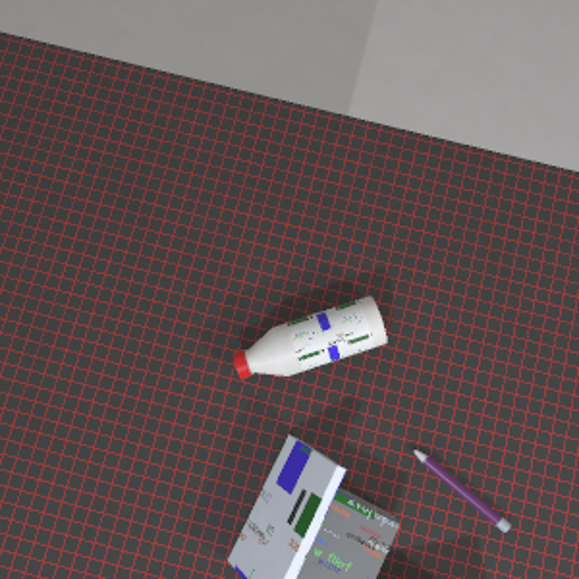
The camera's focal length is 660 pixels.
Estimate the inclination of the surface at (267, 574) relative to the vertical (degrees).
37
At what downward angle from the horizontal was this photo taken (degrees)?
81
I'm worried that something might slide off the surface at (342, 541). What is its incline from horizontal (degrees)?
0
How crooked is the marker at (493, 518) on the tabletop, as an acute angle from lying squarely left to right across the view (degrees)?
40
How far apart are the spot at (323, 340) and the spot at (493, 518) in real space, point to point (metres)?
0.26
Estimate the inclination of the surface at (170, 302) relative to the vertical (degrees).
90
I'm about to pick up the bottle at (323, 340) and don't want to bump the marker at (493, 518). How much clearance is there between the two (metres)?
0.12
